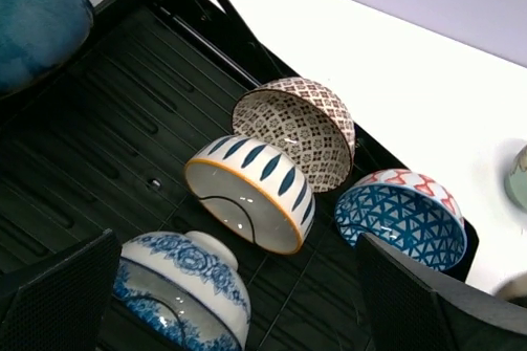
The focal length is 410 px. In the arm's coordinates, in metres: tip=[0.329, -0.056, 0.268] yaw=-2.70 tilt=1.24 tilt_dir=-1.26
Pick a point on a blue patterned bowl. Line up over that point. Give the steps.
Blue patterned bowl: at (180, 282)
Spot straight below the gripper: (179, 274)
Gap right in the picture ≈ 0.001 m
Gap up in the picture ≈ -0.005 m
Picture right, in the arm's axes = (cos(yaw), sin(yaw)) = (cos(-2.70), sin(-2.70)) = (-0.904, -0.427)
Picture up, in the arm's axes = (-sin(yaw), cos(yaw)) = (0.427, -0.904)
Move = gap right * picture right + gap up * picture up = 0.001 * (-0.904, -0.427) + (-0.005) * (0.427, -0.904) = (-0.003, 0.004) m
Goal = tip + move = (0.329, -0.056) + (-0.003, 0.004) = (0.326, -0.052) m
Length of the move = sqrt((-0.003)^2 + 0.004^2) = 0.005 m
Lined up already (within 0.02 m)? 0.005 < 0.02, so yes
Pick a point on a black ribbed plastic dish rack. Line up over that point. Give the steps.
Black ribbed plastic dish rack: at (26, 174)
Spot straight below the gripper: (179, 274)
Gap right in the picture ≈ -0.112 m
Gap up in the picture ≈ 0.093 m
Picture right, in the arm's axes = (cos(yaw), sin(yaw)) = (cos(-2.70), sin(-2.70)) = (-0.904, -0.427)
Picture up, in the arm's axes = (-sin(yaw), cos(yaw)) = (0.427, -0.904)
Move = gap right * picture right + gap up * picture up = -0.112 * (-0.904, -0.427) + 0.093 * (0.427, -0.904) = (0.141, -0.036) m
Goal = tip + move = (0.329, -0.056) + (0.141, -0.036) = (0.470, -0.092) m
Length of the move = sqrt(0.141^2 + (-0.036)^2) = 0.146 m
Lined up already (within 0.02 m)? 0.146 >= 0.02, so no
